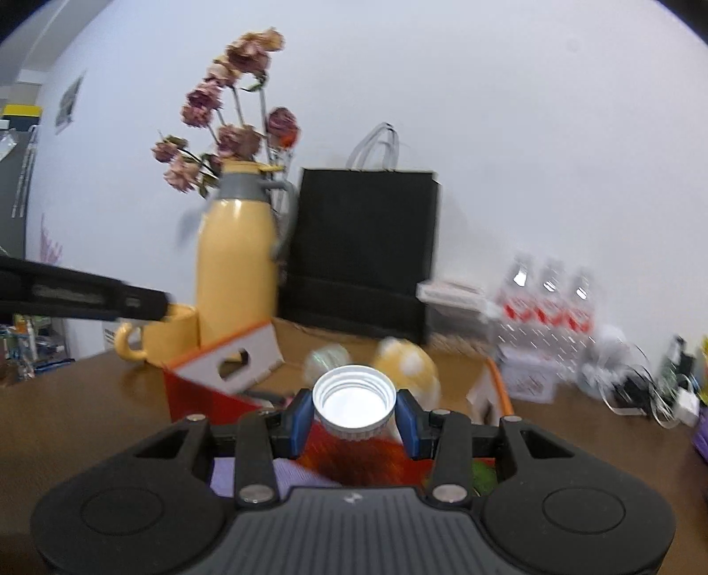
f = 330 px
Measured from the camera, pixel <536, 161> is 49 centimeters away.
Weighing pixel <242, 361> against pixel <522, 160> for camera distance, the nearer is pixel <242, 361>.
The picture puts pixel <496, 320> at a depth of 46 centimeters.
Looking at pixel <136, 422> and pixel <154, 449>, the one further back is pixel <136, 422>.
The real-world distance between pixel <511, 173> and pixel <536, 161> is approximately 6 centimeters.
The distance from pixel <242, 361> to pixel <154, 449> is 36 centimeters.
